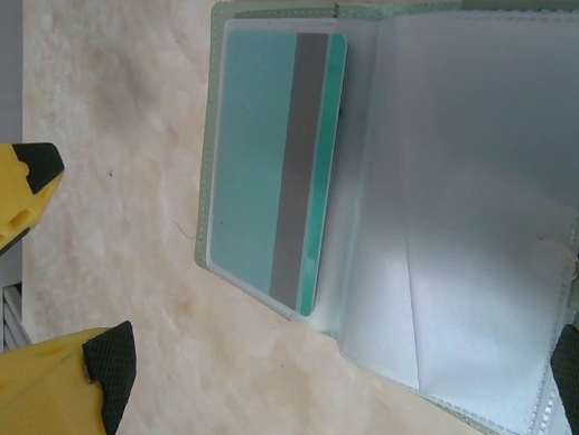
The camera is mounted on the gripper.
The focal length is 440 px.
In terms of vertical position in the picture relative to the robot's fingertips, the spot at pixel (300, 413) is further down.
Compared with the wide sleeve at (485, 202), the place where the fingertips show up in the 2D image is lower.
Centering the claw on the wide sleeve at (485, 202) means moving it 3.1 centimetres right and 2.7 centimetres up.
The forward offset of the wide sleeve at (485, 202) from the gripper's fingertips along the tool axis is 1.6 centimetres.
